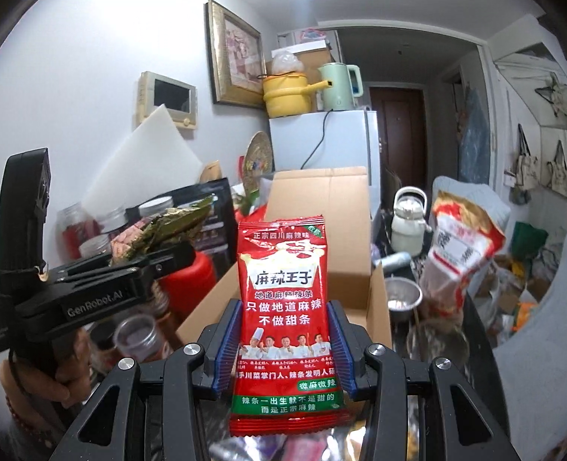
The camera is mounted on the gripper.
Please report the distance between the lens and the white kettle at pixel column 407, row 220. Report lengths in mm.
About 548 millimeters.

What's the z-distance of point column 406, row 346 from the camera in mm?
About 319 millimeters.

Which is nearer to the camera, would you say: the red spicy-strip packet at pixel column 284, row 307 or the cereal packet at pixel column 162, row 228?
The red spicy-strip packet.

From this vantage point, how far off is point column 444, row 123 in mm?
About 2341 millimeters.

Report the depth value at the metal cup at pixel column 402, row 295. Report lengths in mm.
About 418 millimeters.

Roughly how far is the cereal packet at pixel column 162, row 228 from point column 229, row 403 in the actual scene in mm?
About 283 millimeters.

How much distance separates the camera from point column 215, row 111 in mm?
About 763 millimeters.

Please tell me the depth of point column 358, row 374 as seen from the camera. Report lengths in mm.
About 66 millimeters.

